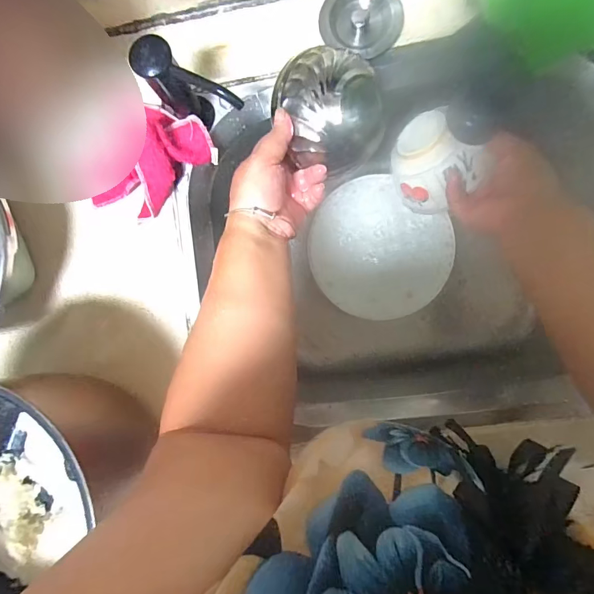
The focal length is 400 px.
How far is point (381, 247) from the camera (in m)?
0.55
